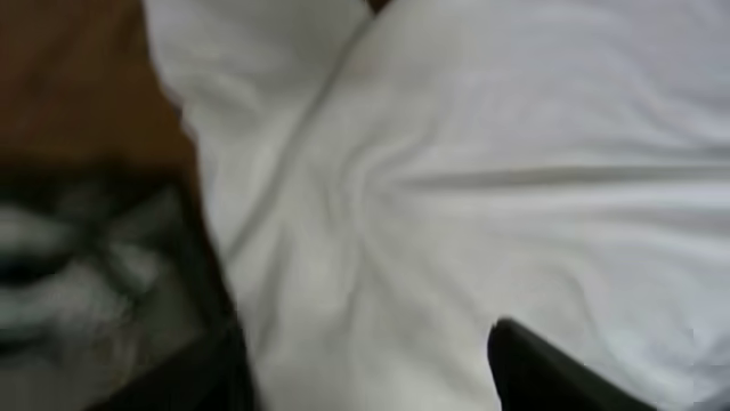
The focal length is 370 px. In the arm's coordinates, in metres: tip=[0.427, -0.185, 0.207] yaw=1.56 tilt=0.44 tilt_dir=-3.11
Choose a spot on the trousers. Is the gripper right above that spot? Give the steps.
Trousers: pixel (69, 251)
Spot straight below the gripper: (370, 241)
Offset right in the picture ≈ -0.196 m
Offset up in the picture ≈ -0.001 m
Picture right, in the arm's axes = (cos(yaw), sin(yaw)) = (cos(1.56), sin(1.56)) = (0.011, 1.000)
Picture up, in the arm's axes = (-sin(yaw), cos(yaw)) = (-1.000, 0.011)
Move = offset right × picture right + offset up × picture up = -0.196 × (0.011, 1.000) + (-0.001) × (-1.000, 0.011) = (-0.001, -0.196) m
Target = tip + move = (0.427, -0.185) + (-0.001, -0.196) = (0.426, -0.381) m
Length of the move = √((-0.001)² + (-0.196)²) = 0.196 m
Lined up (within 0.02 m)? 0.196 ≥ 0.02, so no
